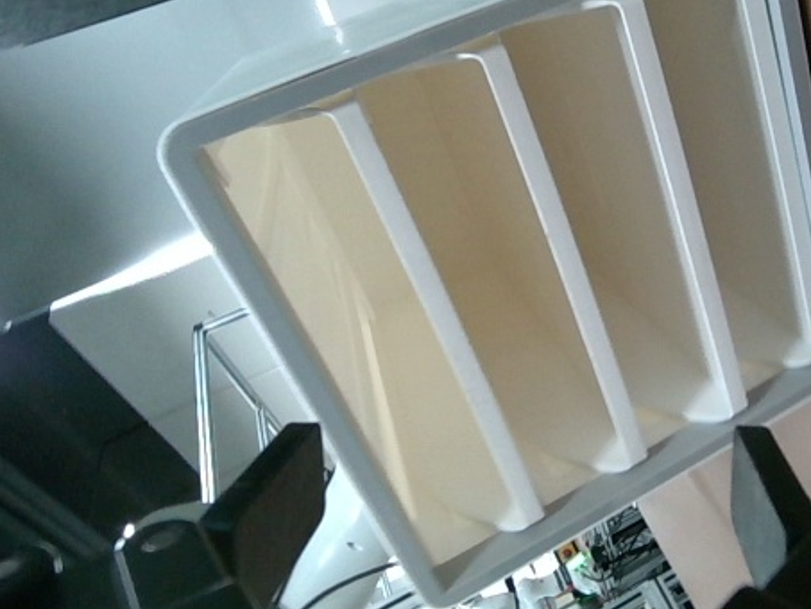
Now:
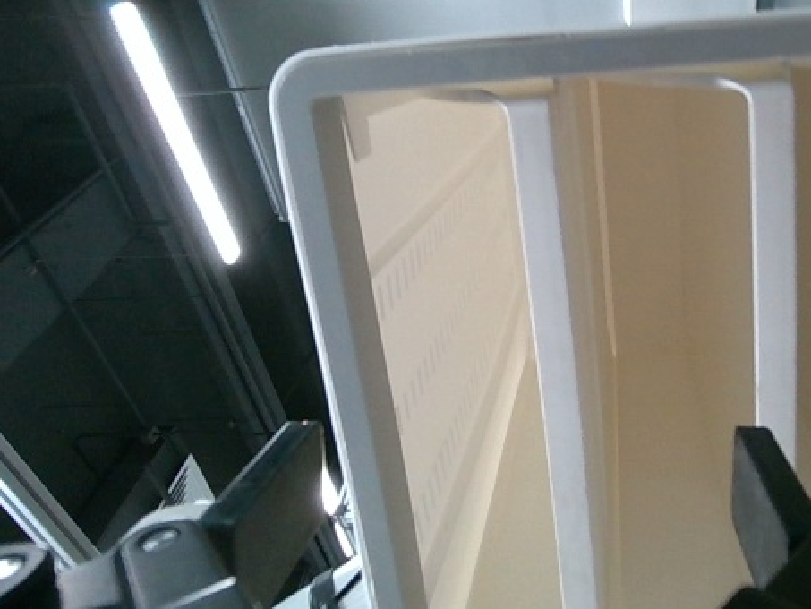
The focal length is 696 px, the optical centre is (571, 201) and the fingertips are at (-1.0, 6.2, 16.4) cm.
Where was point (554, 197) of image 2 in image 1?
[387, 170]
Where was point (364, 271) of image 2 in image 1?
[272, 275]
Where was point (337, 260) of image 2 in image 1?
[257, 271]
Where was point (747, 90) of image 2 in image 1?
[478, 56]
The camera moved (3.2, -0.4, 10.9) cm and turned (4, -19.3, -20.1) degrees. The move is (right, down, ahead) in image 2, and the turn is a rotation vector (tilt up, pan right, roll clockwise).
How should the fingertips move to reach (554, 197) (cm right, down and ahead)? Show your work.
Same point in image 1: (387, 170)
Lens distortion: small
With the camera's turn undone = (387, 170) rotated by (-4, 19.3, 20.1) degrees = (634, 199)
Parallax in x = 634 - 554 = 80 px
Pixels from centre = 634 - 571 = 63 px
Depth = (focal length * move right - pixels from centre * move ahead) / parallax = (696 * 3.2 - 63 * 10.9) / 80 = (2227.2 - 686.7) / 80 = 1540.5 / 80 = 19.3 cm
Right of the camera = (x - centre x) * depth / focal length = (554 - 571) * 19.3 / 696 = -0.5 cm
Down from the camera = (y - centre y) * depth / focal length = (197 - 201) * 19.3 / 696 = -0.1 cm
Offset = (right, down, depth) - fingertips = (-0.5, -0.1, 19.3) - (-1.0, 6.2, 16.4) = (0.5, -6.3, 2.9) cm
If I closed now, would that point be between the fingertips? no
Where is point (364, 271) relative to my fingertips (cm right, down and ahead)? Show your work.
Same point in image 1: (272, 275)
Lens distortion: small
With the camera's turn undone = (272, 275) rotated by (-4, 19.3, 20.1) degrees = (503, 255)
Parallax in x = 503 - 364 = 139 px
Pixels from centre = 503 - 571 = -68 px
Depth = (focal length * move right - pixels from centre * move ahead) / parallax = (696 * 3.2 - (-68) * 10.9) / 139 = (2227.2 - (-741.2)) / 139 = 2968.4 / 139 = 21.4 cm
Right of the camera = (x - centre x) * depth / focal length = (364 - 571) * 21.4 / 696 = -6.4 cm
Down from the camera = (y - centre y) * depth / focal length = (271 - 201) * 21.4 / 696 = 2.2 cm
Offset = (right, down, depth) - fingertips = (-6.4, 2.2, 21.4) - (-1.0, 6.2, 16.4) = (-5.4, -4.0, 5.0) cm
If I closed now, would that point be between the fingertips? no
